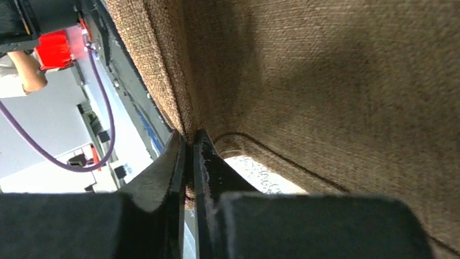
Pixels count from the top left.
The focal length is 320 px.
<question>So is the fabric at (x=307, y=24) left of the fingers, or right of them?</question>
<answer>The answer is right.</answer>
